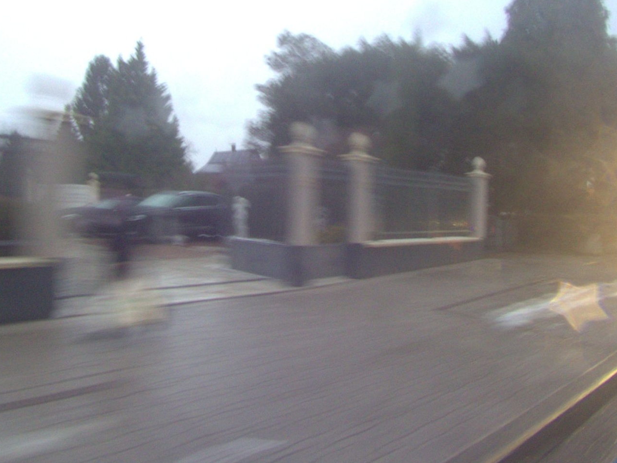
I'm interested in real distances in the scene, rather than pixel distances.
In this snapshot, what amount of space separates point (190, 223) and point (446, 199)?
7.82 metres

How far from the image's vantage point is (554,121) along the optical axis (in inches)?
604

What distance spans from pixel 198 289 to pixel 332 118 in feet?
41.7

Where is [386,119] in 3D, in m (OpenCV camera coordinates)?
(1.98, -2.81, 12.68)

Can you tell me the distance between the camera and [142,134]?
4793 centimetres

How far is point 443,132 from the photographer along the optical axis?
16.6m

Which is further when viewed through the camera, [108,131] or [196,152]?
[196,152]

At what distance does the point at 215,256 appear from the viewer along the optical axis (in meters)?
11.9

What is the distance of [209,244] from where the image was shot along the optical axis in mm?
14421

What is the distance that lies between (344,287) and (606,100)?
1346cm

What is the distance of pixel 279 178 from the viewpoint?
28.2 feet

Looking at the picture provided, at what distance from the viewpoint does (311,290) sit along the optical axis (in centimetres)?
809

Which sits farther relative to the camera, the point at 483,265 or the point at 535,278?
the point at 483,265

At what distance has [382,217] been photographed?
10297mm

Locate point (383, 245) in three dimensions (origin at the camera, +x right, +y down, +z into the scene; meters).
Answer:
(1.52, 0.28, 10.19)

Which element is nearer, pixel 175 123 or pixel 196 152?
pixel 175 123

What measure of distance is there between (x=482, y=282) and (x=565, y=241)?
9.43m

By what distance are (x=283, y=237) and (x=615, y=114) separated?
13.7 meters

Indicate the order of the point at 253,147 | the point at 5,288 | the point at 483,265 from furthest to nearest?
the point at 253,147 → the point at 483,265 → the point at 5,288

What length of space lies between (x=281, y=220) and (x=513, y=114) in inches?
404

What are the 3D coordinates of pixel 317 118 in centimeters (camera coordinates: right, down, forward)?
(33, -432, 1904)

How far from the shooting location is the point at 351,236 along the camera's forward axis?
9520 mm

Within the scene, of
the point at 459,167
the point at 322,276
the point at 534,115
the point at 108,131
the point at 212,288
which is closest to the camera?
the point at 212,288
